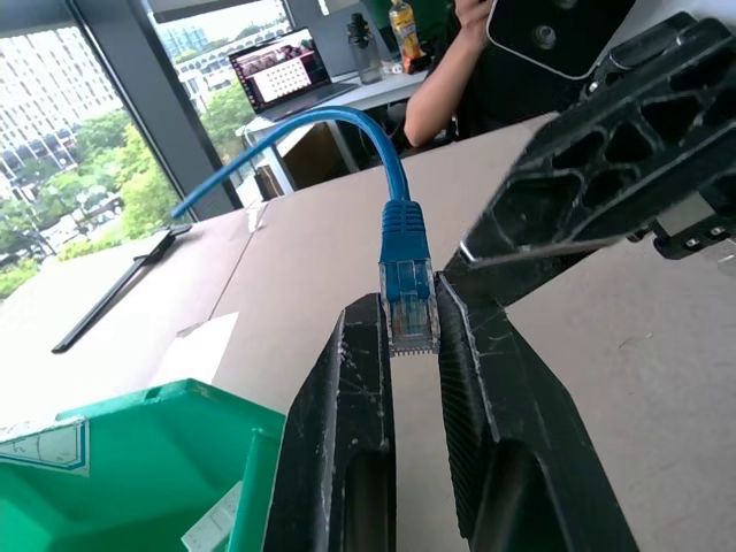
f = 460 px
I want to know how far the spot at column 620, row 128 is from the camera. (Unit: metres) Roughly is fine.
The spot at column 620, row 128 lies at roughly 0.08m from the camera.
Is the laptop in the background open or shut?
The laptop is open.
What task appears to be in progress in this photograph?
Gripping and handling a network cable
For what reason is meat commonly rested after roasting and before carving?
Resting helps the meat retain more of its juices when it is carved.
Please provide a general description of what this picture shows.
Black gripper jaws hold the clear plug of a blue cable above a table, with a green bin nearby and a laptop, a person and large windows in the background.
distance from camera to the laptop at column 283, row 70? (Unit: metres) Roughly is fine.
The laptop at column 283, row 70 lies at roughly 1.61m from the camera.
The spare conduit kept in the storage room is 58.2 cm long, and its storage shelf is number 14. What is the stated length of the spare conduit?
58.2 cm
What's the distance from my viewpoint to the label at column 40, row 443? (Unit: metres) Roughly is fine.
The range from the camera to the label at column 40, row 443 is 0.21m.
